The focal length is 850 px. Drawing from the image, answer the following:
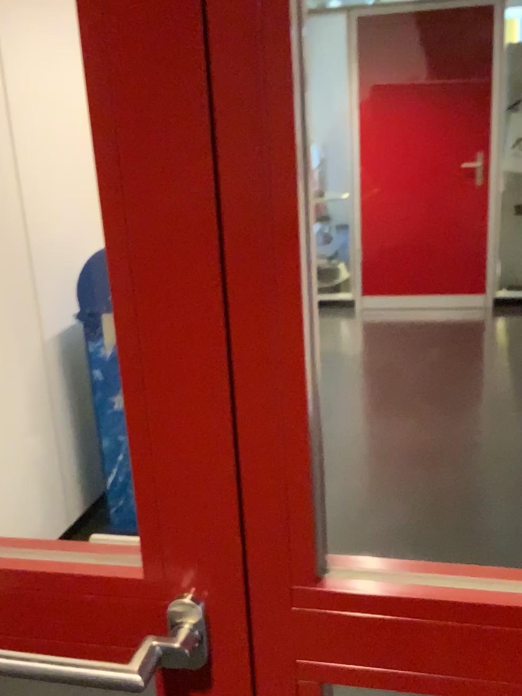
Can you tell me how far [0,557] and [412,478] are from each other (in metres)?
0.96

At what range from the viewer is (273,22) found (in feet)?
1.89

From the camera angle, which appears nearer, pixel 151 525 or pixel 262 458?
pixel 262 458

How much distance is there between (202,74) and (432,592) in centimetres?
43

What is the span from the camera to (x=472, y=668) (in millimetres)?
667

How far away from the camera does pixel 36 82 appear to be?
9.57 feet

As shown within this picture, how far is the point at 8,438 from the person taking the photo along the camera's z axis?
2.73 metres

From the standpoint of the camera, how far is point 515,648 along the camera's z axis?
654 mm

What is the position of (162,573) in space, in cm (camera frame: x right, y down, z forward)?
(-8, 19, 71)

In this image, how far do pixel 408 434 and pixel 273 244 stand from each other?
1.01 meters

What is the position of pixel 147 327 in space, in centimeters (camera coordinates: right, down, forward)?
(-9, -2, 65)

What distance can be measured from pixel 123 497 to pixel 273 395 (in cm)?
269

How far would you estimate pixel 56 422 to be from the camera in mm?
3066

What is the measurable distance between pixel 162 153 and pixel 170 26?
8 centimetres

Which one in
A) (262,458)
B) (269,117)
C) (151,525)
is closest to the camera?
(269,117)

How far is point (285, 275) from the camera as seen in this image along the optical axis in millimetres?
610

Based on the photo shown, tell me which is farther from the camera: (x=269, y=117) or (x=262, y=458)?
(x=262, y=458)

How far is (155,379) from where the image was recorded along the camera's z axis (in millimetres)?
657

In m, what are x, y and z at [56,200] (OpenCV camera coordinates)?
(-0.72, -0.52, 3.04)

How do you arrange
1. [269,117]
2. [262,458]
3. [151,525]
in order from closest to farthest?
[269,117]
[262,458]
[151,525]

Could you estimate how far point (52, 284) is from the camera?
3.05m

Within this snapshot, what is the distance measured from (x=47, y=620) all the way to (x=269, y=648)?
0.68ft
